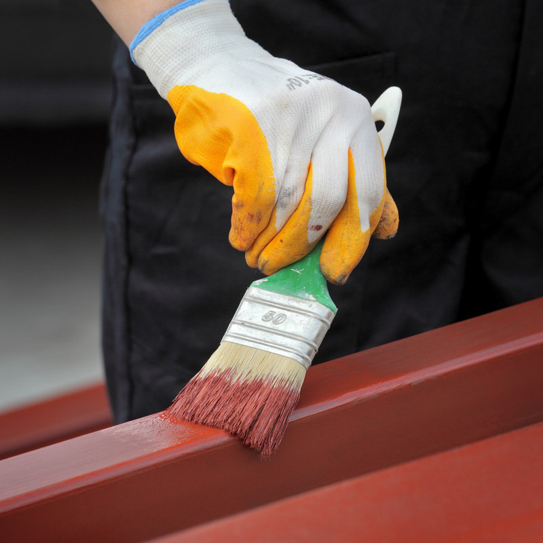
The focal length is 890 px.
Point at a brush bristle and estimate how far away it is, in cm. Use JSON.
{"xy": [244, 394], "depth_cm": 47.3}
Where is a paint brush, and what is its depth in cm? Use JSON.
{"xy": [270, 342], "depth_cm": 47.7}
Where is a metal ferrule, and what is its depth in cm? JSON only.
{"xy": [279, 324], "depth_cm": 48.0}
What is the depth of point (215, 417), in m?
0.457
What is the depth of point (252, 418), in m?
0.452
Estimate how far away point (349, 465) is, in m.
0.476
